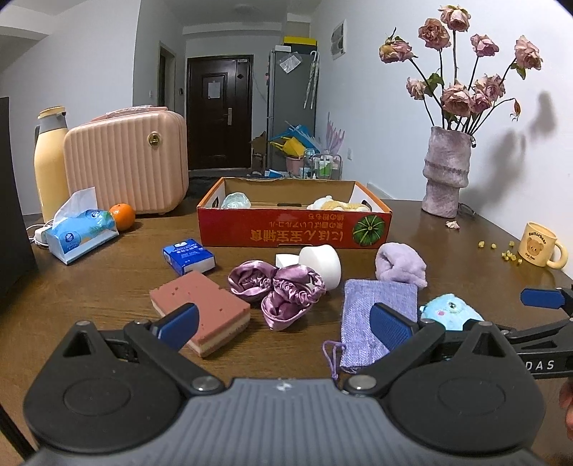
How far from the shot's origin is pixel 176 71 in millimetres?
3364

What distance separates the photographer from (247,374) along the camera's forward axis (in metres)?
0.23

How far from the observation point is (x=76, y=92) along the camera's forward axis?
1913 millimetres

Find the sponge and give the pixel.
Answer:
(200,311)

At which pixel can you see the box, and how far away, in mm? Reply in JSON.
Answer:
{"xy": [292, 229], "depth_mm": 438}

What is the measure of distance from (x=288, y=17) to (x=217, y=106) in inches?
81.22

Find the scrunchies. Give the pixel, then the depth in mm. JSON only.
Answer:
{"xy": [278, 290], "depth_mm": 294}

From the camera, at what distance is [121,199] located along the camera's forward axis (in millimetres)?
528

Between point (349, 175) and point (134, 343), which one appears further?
point (349, 175)

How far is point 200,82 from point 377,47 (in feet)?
12.36

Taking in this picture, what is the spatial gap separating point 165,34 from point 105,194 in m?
3.61

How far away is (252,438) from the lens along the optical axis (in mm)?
42

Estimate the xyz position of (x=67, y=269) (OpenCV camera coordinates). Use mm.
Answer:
(-379, 52, 351)

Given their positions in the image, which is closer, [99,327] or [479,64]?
[99,327]

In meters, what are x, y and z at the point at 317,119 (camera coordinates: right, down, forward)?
(0.374, -1.365, 2.840)

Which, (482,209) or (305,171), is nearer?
(482,209)

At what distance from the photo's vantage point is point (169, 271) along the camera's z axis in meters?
0.38

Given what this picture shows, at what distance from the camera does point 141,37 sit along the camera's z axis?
1944mm

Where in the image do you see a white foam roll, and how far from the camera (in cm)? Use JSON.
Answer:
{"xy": [322, 264], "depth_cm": 31.3}

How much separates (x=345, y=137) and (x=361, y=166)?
420mm

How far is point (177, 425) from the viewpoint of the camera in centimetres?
4.3
